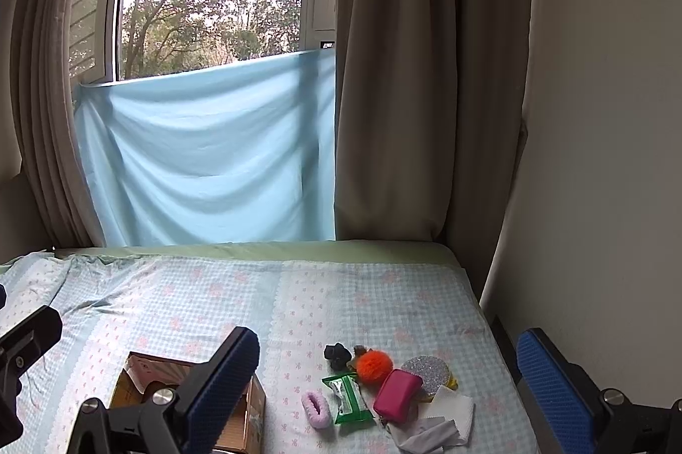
Suppose a light puff of air blows the glittery silver disc slightly toward the camera's left. Do the glittery silver disc and the lilac scrunchie at pixel 316,408 end up further apart or closer together? Answer: closer together
An arrow in the image starts at the lilac scrunchie at pixel 316,408 and ends at the glittery silver disc. Ignoring vertical movement, which way does it point, right or left? Answer: right
